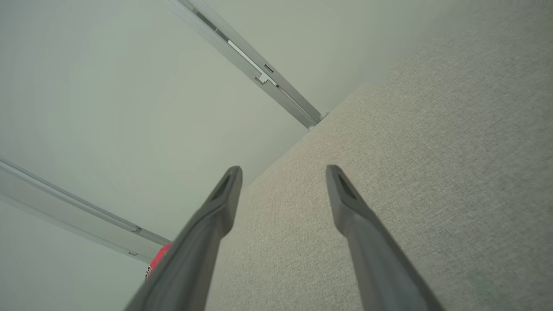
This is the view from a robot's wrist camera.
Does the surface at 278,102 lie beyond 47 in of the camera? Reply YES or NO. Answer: NO
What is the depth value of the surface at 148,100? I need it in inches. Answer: 26.1 in
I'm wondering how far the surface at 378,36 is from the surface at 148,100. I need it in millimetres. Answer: 710 mm
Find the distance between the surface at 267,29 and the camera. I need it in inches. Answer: 22.6 in
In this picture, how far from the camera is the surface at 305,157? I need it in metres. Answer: 0.372 m
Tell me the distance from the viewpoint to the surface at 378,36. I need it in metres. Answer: 0.583 m
